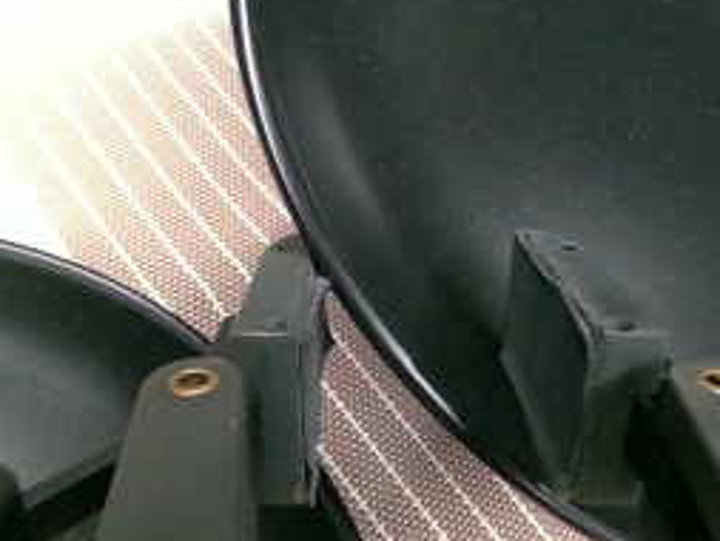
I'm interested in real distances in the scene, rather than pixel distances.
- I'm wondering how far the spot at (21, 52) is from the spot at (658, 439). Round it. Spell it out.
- Twenty-two centimetres.
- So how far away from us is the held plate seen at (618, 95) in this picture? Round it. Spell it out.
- Sixteen centimetres.
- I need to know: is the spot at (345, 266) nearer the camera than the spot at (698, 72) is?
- Yes.
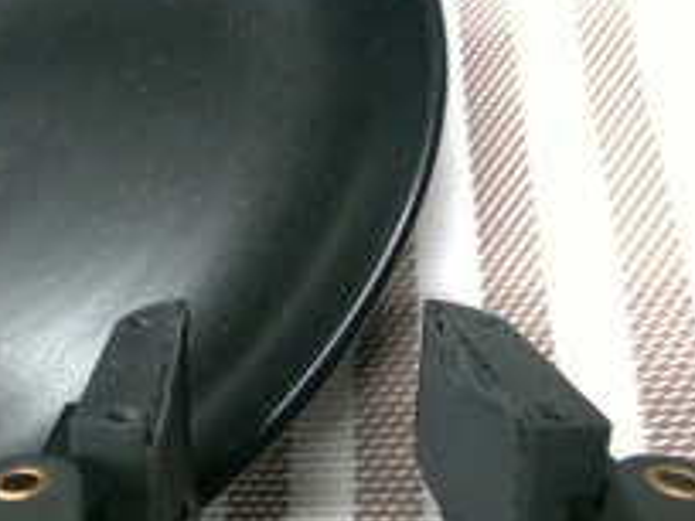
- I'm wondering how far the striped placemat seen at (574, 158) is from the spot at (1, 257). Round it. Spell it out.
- Twelve centimetres.
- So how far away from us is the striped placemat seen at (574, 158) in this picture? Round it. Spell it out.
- Fifteen centimetres.
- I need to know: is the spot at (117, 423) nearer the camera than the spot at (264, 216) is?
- Yes.
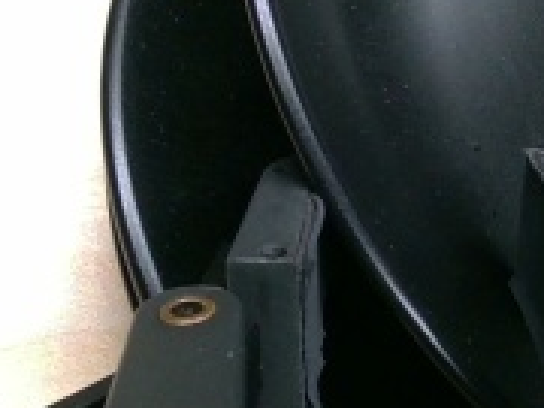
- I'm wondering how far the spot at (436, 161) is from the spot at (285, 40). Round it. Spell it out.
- Three centimetres.
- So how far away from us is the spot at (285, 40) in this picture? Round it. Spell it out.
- Nine centimetres.
